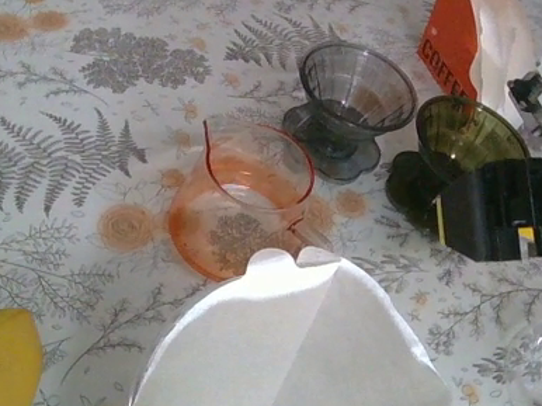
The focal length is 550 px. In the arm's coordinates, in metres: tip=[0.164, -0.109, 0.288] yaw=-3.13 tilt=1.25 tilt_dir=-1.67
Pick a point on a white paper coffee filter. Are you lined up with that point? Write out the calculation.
White paper coffee filter: at (295, 368)
Going straight down, the gripper lands: below the image
Offset right in the image ~ 0.037 m
Offset up in the image ~ 0.046 m
Image right, in the arm's axes = (cos(yaw), sin(yaw)) = (cos(-3.13), sin(-3.13)) = (-1.000, -0.012)
Image up, in the arm's axes = (-sin(yaw), cos(yaw)) = (0.012, -1.000)
Move = offset right * image right + offset up * image up = 0.037 * (-1.000, -0.012) + 0.046 * (0.012, -1.000) = (-0.036, -0.046) m
Target = tip + move = (0.164, -0.109) + (-0.036, -0.046) = (0.128, -0.155) m
Distance to move = sqrt((-0.036)**2 + (-0.046)**2) = 0.058 m
Lined up (within 0.02 m)? 0.058 >= 0.02, so no
